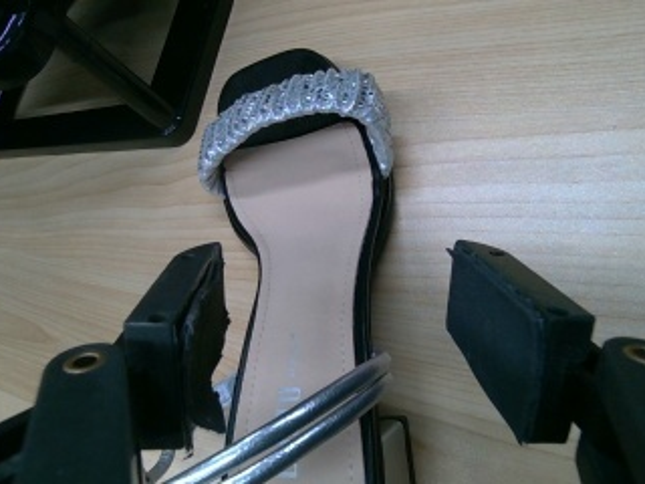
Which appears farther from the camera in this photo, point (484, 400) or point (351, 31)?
point (351, 31)

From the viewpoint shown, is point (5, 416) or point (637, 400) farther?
point (5, 416)

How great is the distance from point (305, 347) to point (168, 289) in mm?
84

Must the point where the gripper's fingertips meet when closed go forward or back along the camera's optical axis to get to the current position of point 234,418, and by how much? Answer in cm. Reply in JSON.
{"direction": "forward", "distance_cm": 3.6}

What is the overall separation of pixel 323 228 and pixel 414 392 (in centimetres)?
7.6

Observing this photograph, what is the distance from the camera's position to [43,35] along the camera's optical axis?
0.645 feet

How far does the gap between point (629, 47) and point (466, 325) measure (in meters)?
0.162

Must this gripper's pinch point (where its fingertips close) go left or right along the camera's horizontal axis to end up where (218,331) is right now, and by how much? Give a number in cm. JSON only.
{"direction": "left", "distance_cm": 2.6}

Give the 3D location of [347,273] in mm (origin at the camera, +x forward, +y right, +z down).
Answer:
(168, 9, 12)

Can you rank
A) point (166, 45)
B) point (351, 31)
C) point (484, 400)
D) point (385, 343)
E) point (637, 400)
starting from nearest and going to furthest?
point (637, 400) < point (484, 400) < point (385, 343) < point (351, 31) < point (166, 45)

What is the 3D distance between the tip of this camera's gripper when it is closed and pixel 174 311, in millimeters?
50

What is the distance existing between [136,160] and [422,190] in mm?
196

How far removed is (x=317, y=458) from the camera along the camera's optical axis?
12.9 cm

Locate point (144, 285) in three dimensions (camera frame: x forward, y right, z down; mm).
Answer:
(250, -104, 25)

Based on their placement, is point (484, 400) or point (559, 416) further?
point (484, 400)

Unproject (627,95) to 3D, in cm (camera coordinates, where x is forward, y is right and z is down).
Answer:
(17.8, 12.0, -5.8)

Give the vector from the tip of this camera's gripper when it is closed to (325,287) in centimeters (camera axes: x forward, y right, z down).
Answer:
(5.6, -0.2, 1.1)

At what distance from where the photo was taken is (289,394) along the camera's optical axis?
0.145 metres

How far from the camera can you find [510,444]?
0.156 m

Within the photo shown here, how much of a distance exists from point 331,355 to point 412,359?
4.5cm

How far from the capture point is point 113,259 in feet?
0.877

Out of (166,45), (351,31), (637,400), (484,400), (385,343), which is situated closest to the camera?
(637,400)

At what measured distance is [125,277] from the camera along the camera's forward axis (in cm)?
25.8

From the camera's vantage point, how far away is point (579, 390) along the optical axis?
72 millimetres

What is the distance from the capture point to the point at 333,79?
0.603ft

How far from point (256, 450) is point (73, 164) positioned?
0.954ft

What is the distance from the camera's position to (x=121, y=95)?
24.2 centimetres
